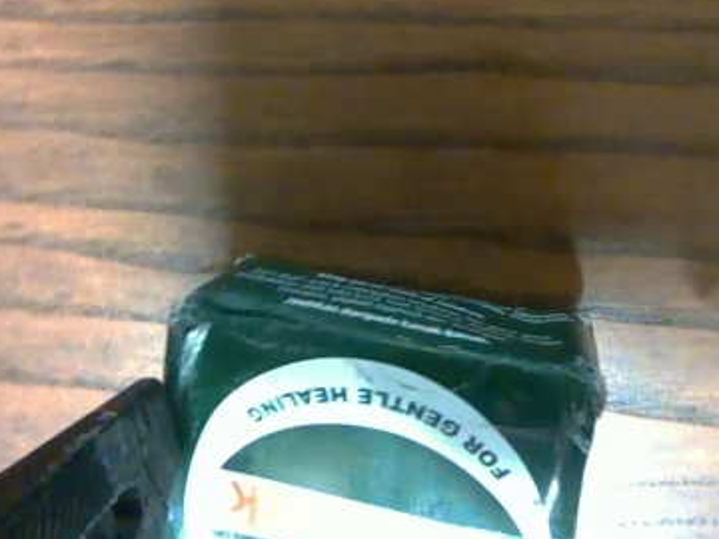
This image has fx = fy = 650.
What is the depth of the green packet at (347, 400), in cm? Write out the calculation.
Physical size ≈ 5.7 cm
Endpoints: (172, 399), (601, 402)
Size in the image = sqrt((601 - 172)^2 + (402 - 399)^2) = 429 px
Depth = focal length * physical size / size in the image = 650 * 5.7 / 429 = 8.6 cm
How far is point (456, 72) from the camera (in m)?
0.109
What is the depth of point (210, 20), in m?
0.110
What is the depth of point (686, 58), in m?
0.106
